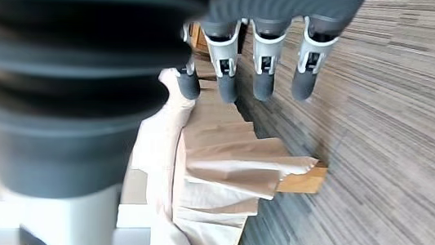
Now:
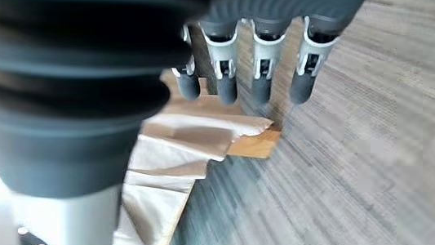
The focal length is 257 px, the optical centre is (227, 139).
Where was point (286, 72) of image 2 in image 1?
[329, 110]
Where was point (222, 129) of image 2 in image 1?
[270, 170]
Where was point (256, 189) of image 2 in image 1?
[308, 223]
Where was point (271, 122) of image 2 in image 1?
[317, 160]
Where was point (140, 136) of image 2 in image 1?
[199, 180]
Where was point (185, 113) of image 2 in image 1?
[236, 159]
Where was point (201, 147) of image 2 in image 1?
[252, 187]
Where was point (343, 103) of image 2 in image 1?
[388, 142]
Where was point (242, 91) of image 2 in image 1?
[288, 127]
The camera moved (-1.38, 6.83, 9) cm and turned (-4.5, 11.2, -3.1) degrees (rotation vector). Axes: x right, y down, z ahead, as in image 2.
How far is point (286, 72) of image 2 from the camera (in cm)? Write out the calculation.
Same point in image 1: (329, 110)
Lens distortion: small
With the camera's turn undone = (329, 110) rotated by (4.5, -11.2, 3.1) degrees = (277, 96)
Disparity in y = 96 - 72 = 24 px
Pixels from centre = 96 - 139 = -43 px
Depth = (focal length · move down - pixels from centre · move ahead) / disparity = (257 · 6.83 - (-43) · 9) / 24 = (1755.31 - (-387)) / 24 = 2142.31 / 24 = 89.3 cm
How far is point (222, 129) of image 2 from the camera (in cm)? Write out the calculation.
Same point in image 1: (270, 170)
Lens distortion: small
With the camera's turn undone = (270, 170) rotated by (4.5, -11.2, 3.1) degrees = (218, 150)
Disparity in y = 150 - 129 = 21 px
Pixels from centre = 150 - 139 = 11 px
Depth = (focal length · move down - pixels from centre · move ahead) / disparity = (257 · 6.83 - 11 · 9) / 21 = (1755.31 - 99) / 21 = 1656.31 / 21 = 78.9 cm
